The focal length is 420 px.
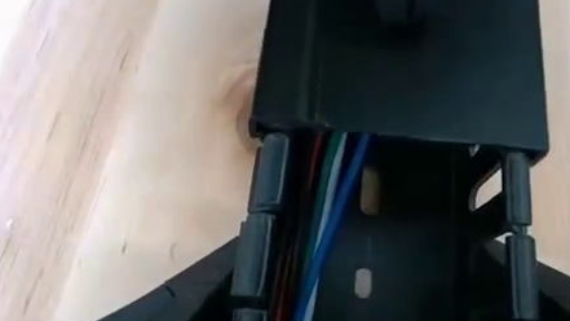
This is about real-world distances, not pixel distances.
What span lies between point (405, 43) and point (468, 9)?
15 millimetres

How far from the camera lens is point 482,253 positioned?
0.09m

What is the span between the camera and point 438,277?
90mm

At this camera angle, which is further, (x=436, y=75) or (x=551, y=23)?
(x=551, y=23)

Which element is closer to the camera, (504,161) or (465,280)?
(504,161)

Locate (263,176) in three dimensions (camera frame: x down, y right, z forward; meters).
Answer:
(0.003, -0.004, 0.072)

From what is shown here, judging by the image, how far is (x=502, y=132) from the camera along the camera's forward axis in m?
0.07

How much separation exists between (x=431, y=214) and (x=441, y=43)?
0.04 meters

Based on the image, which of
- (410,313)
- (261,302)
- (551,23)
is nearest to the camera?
(261,302)

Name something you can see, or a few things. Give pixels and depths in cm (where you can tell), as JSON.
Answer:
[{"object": "flat cover", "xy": [402, 62], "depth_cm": 7.5}, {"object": "cables", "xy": [319, 256]}]

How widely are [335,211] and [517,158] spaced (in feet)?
0.11

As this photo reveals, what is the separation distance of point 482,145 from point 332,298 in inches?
1.79

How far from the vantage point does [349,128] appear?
0.07 m

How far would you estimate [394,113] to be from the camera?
0.07m

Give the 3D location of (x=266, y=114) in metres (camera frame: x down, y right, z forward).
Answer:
(-0.008, -0.003, 0.073)

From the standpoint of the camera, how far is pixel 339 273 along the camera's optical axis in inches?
3.61

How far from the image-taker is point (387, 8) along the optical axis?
7.8 centimetres

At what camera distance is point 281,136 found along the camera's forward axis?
74 mm
